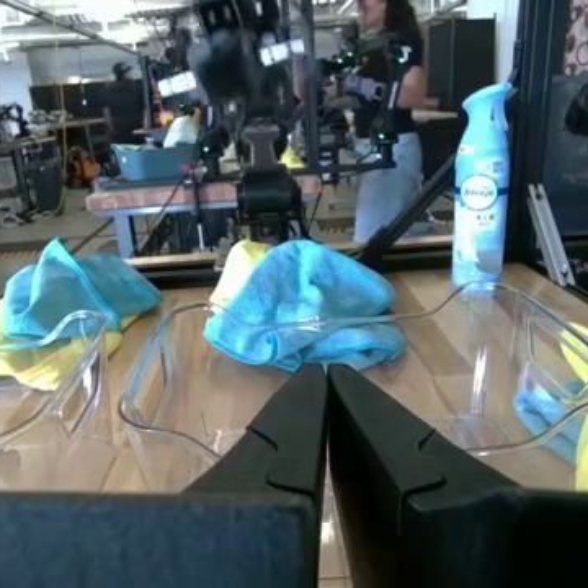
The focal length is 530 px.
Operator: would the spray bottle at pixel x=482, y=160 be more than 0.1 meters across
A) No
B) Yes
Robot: A
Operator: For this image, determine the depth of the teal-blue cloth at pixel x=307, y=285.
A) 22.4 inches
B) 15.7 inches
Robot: A
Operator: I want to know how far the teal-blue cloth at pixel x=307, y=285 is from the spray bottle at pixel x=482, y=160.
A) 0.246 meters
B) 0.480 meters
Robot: A
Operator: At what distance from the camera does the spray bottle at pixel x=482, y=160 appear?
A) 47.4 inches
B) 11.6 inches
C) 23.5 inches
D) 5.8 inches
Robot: C
